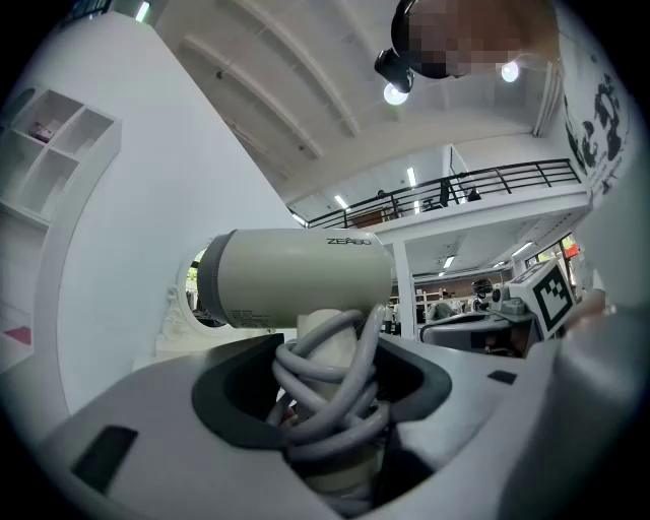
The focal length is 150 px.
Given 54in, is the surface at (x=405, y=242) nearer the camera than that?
No
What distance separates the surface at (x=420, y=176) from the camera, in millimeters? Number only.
4082
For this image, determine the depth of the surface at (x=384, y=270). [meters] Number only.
0.101
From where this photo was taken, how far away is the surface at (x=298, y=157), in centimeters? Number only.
472.4
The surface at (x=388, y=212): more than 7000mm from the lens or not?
No
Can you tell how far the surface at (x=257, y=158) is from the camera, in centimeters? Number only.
426.5
